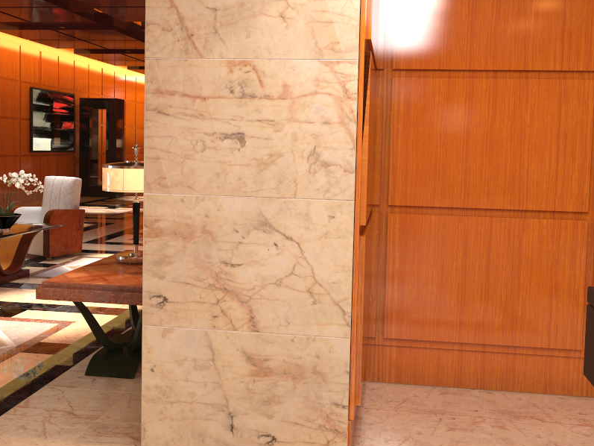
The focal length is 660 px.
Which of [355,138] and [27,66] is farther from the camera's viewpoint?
[27,66]

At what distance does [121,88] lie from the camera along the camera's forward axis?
19517 mm

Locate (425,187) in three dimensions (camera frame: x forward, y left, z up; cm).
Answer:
(387, -76, 21)

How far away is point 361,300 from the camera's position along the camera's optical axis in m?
2.91

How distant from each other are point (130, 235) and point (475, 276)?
23.6 ft

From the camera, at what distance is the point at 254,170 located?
287 centimetres

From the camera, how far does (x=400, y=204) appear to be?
12.8ft

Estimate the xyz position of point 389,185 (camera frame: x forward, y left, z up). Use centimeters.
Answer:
(390, -55, 22)

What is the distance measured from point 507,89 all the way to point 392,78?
26.1 inches

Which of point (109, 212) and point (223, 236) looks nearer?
point (223, 236)

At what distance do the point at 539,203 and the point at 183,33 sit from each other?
2.23m

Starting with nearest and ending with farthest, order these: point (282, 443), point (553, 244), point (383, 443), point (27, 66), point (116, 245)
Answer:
point (282, 443) → point (383, 443) → point (553, 244) → point (116, 245) → point (27, 66)

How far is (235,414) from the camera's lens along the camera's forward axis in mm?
3003

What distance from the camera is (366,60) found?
112 inches

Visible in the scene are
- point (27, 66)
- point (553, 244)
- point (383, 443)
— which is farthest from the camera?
point (27, 66)

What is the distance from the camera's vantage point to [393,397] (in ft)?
12.6

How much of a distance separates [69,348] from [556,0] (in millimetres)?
3813

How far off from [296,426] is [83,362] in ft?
6.39

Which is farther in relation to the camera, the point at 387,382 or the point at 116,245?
the point at 116,245

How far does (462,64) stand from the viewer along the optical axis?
3.76 meters

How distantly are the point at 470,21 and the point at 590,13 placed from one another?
2.16 ft

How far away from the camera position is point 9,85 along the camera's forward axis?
1384cm

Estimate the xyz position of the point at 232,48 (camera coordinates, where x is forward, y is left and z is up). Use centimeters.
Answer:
(282, 28, 76)
